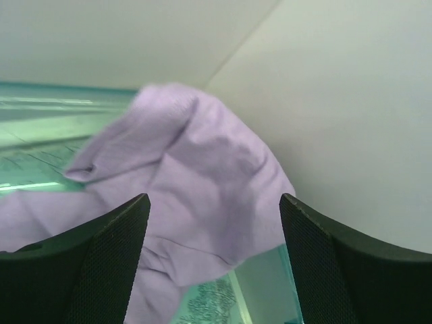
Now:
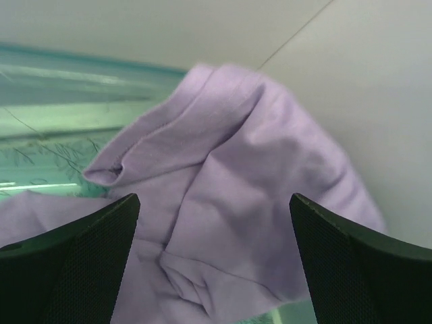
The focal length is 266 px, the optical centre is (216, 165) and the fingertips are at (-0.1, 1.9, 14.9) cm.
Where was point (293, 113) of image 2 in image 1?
[224, 118]
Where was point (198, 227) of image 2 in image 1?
[163, 212]
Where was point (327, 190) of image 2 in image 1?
[255, 174]
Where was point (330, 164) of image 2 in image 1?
[256, 154]
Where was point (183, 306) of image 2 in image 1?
[151, 274]
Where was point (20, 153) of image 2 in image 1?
[9, 160]
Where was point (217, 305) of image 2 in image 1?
[179, 272]
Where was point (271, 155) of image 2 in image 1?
[210, 151]
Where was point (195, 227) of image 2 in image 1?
[160, 212]
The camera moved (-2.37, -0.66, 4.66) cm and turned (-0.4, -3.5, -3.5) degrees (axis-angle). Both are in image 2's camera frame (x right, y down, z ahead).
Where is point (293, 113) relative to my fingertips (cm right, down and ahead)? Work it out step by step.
In image 1: (224, 118)
Lens distortion: small
With the camera's turn undone = (224, 118) rotated by (0.4, 3.5, 3.5) degrees = (243, 117)
Shift in x = 243 - 293 = -50 px
Pixels from centre = 243 - 216 = 27 px
Depth = (focal length · move right - pixels from centre · move ahead) / shift = (266 · (-2.37) - 27 · 4.66) / (-50) = (-630.42 - 125.82) / (-50) = -756.24 / (-50) = 15.1 cm
Right of the camera = (x - centre x) · depth / focal length = (293 - 216) · 15.1 / 266 = 4.4 cm
Down from the camera = (y - centre y) · depth / focal length = (113 - 165) · 15.1 / 266 = -3.0 cm
From the fingertips = (right, down, depth) - fingertips = (4.4, -3.0, 15.1) - (-0.1, 1.9, 14.9) = (4.5, -4.9, 0.2) cm
Between the fingers? no
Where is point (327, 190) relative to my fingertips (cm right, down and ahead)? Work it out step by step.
In image 1: (255, 174)
Lens distortion: small
With the camera's turn undone = (255, 174) rotated by (0.4, 3.5, 3.5) degrees = (271, 175)
Shift in x = 271 - 327 = -56 px
Pixels from centre = 271 - 216 = 55 px
Depth = (focal length · move right - pixels from centre · move ahead) / shift = (266 · (-2.37) - 55 · 4.66) / (-56) = (-630.42 - 256.3) / (-56) = -886.72 / (-56) = 15.8 cm
Right of the camera = (x - centre x) · depth / focal length = (327 - 216) · 15.8 / 266 = 6.6 cm
Down from the camera = (y - centre y) · depth / focal length = (190 - 165) · 15.8 / 266 = 1.5 cm
From the fingertips = (right, down, depth) - fingertips = (6.6, 1.5, 15.8) - (-0.1, 1.9, 14.9) = (6.7, -0.4, 0.9) cm
Between the fingers? no
